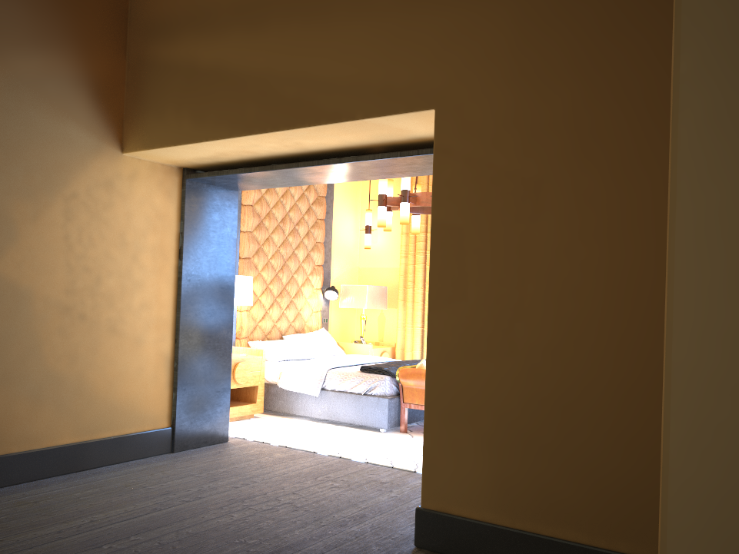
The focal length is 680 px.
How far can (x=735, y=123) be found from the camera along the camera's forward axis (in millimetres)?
575

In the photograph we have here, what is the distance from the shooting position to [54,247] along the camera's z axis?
14.4 ft

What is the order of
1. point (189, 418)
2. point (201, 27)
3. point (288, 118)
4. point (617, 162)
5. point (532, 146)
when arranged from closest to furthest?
point (617, 162), point (532, 146), point (288, 118), point (201, 27), point (189, 418)

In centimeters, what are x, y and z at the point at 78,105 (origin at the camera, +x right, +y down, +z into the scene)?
(-194, -114, 453)

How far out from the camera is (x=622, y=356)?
2.91 metres

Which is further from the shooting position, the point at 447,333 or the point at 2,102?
the point at 2,102

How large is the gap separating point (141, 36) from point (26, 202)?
1.44m

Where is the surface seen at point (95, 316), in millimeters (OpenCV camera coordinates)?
(-1879, 269, 4651)

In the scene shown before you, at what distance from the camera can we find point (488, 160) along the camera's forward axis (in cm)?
329

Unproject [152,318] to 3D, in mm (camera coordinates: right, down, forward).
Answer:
(-1616, 310, 5055)

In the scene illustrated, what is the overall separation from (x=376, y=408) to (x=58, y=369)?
288 cm

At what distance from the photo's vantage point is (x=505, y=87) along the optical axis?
10.7 ft

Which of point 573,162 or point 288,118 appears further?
point 288,118

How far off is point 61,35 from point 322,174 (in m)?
1.91

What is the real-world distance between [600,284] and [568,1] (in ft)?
4.25

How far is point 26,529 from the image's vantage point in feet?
11.2

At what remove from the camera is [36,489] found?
4.10m

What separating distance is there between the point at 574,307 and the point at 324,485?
2.22 metres

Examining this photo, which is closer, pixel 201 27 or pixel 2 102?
pixel 2 102

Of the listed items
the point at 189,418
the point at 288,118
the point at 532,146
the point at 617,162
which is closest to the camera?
the point at 617,162

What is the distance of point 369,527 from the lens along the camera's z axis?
3648 mm

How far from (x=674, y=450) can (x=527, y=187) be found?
8.84 ft

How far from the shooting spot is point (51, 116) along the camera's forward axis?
4.37 m
